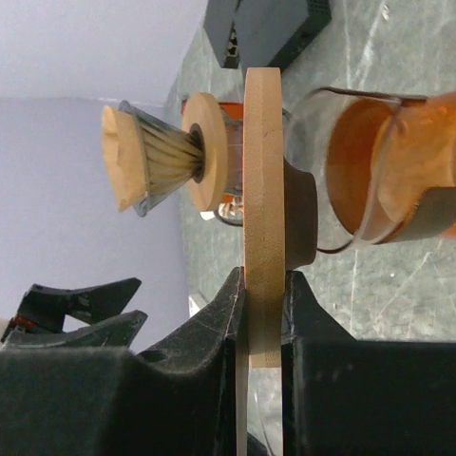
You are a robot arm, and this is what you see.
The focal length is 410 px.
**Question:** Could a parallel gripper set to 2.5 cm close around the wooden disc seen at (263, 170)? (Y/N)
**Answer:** Y.

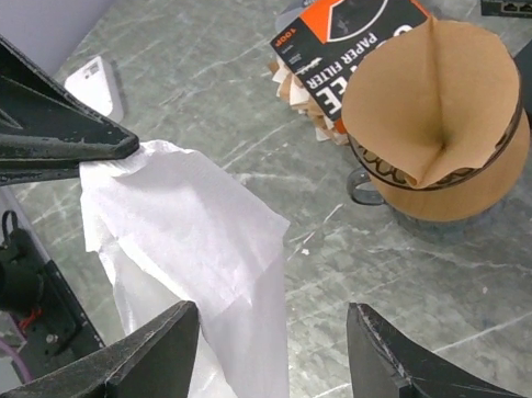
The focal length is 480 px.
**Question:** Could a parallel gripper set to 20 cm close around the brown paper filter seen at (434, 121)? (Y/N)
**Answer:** Y.

